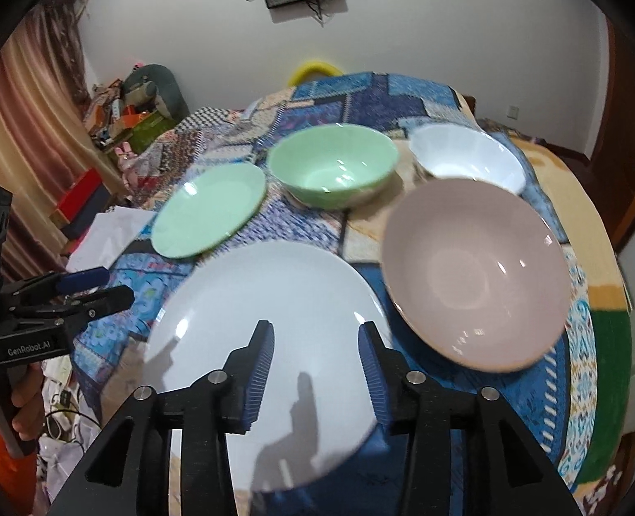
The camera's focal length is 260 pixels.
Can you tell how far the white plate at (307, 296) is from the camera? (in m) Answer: about 0.197 m
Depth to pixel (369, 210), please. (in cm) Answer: about 25.8 cm
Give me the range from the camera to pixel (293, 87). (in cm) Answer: about 72.8 cm
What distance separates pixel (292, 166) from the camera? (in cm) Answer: about 30.2 cm
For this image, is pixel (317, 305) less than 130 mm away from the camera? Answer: no
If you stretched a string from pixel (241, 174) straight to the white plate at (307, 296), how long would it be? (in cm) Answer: about 25.1 cm
